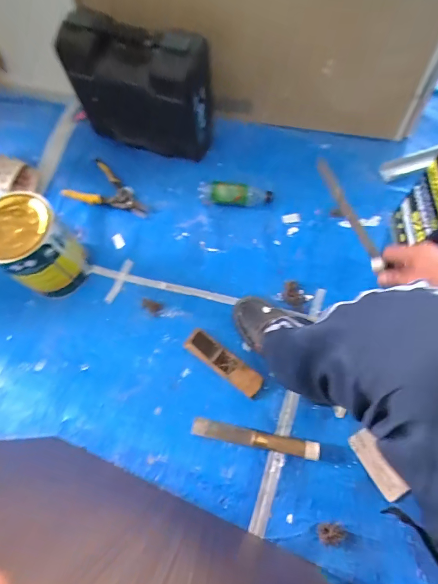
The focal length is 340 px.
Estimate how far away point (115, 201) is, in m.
0.929
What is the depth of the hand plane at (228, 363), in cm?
74.6
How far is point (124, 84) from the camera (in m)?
0.792
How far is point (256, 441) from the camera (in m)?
0.684
